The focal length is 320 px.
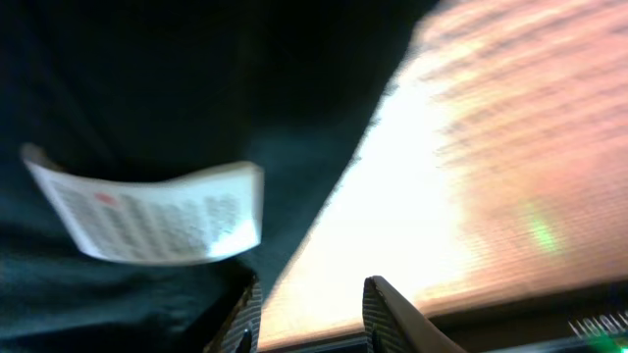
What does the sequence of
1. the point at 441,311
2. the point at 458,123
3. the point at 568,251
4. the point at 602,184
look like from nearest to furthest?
the point at 458,123 → the point at 602,184 → the point at 568,251 → the point at 441,311

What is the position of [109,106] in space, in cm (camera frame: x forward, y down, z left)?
(8.0, -1.7, 5.1)

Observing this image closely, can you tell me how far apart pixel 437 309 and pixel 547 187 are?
111 millimetres

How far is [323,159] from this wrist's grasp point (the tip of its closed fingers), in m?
0.040

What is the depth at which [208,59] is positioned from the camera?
0.244 feet

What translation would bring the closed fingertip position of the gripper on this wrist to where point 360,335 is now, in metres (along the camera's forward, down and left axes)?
(0.120, 0.074, -0.034)

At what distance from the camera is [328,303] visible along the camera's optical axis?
18.1cm

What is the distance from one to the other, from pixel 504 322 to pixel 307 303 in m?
0.116

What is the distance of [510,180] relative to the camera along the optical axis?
120 millimetres

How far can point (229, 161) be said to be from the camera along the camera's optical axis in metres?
0.089

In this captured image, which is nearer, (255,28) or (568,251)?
(255,28)

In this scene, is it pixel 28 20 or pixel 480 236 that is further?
pixel 480 236

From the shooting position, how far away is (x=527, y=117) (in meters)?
0.099

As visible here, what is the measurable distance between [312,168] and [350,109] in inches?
0.90

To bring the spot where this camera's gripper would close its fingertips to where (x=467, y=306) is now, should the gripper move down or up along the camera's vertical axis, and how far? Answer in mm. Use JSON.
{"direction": "down", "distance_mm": 43}

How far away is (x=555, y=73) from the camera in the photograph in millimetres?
89

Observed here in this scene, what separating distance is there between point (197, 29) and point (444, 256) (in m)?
0.144

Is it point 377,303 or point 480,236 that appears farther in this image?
point 480,236

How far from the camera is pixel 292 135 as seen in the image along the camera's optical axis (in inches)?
3.49

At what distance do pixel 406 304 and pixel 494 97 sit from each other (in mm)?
65

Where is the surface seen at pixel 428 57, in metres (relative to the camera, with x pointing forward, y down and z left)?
(0.083, -0.031, -0.031)

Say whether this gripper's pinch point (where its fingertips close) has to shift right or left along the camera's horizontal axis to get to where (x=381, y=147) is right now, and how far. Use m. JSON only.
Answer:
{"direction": "right", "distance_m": 0.023}

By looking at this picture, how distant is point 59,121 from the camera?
80 millimetres

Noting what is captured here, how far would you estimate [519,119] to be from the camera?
100 mm

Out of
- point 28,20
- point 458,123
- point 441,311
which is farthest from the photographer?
point 441,311

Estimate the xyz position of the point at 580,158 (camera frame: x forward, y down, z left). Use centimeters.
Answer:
(11.4, -0.6, -9.8)

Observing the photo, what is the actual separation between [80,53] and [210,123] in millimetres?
32
